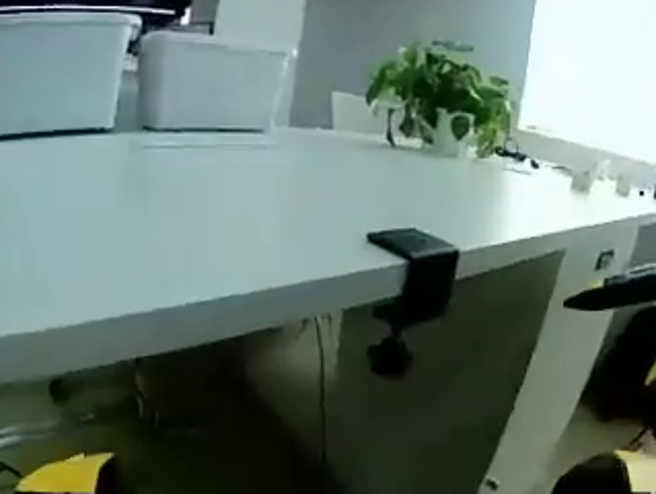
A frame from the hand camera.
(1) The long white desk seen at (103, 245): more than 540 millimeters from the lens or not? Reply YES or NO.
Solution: NO
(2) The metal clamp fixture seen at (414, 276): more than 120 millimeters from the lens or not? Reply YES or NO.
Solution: YES
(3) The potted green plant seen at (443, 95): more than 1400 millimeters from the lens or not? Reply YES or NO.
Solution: NO
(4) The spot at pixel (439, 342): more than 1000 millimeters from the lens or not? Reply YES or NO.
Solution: NO
